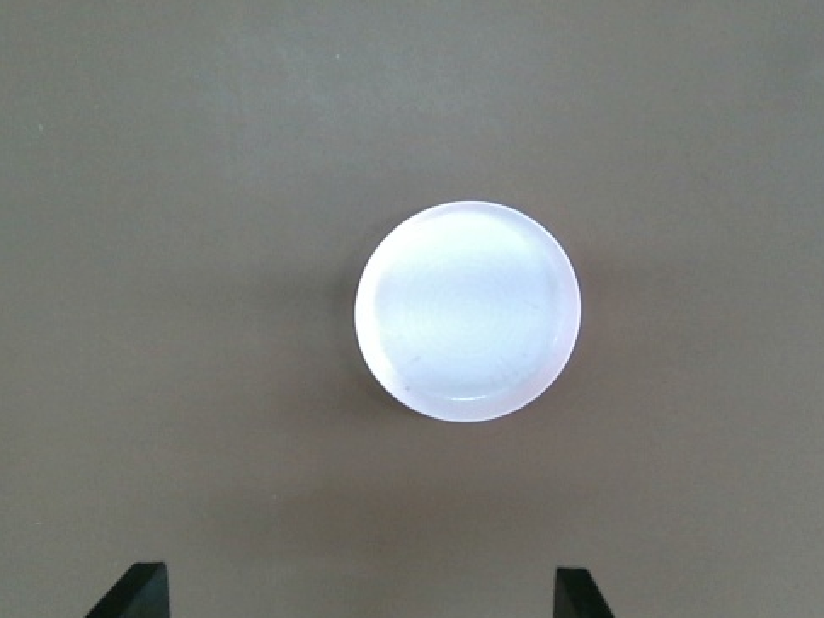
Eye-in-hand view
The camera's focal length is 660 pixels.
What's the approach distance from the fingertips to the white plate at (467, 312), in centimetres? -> 39.9 centimetres ahead.
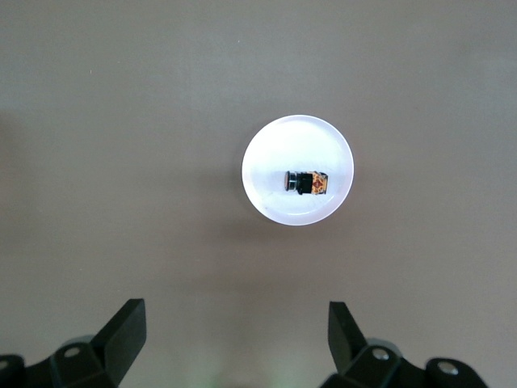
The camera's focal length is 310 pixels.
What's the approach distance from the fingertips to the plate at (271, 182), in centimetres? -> 38.1 centimetres ahead.
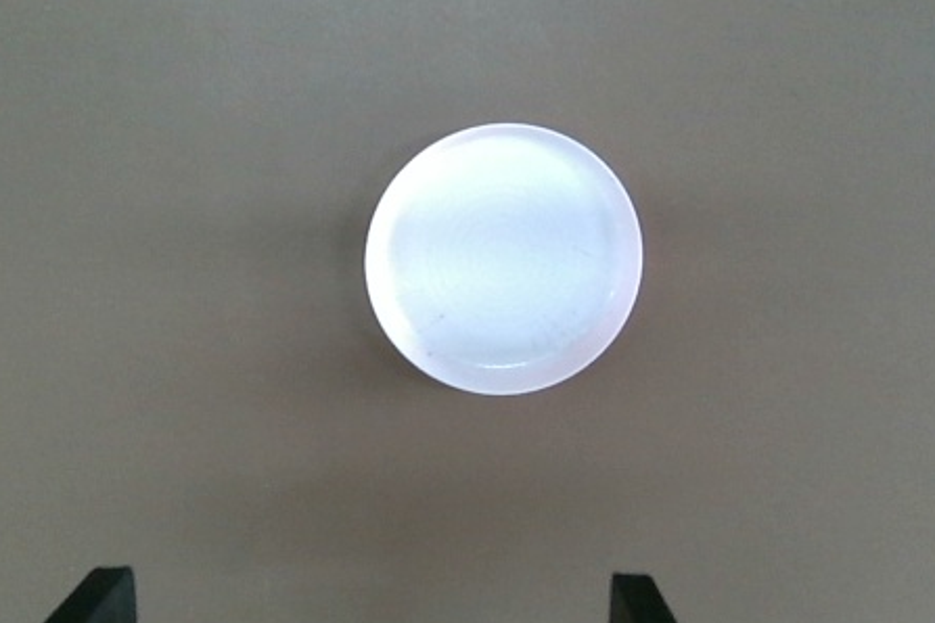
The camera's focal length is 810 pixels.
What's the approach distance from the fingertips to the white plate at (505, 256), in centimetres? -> 39.8 centimetres ahead.
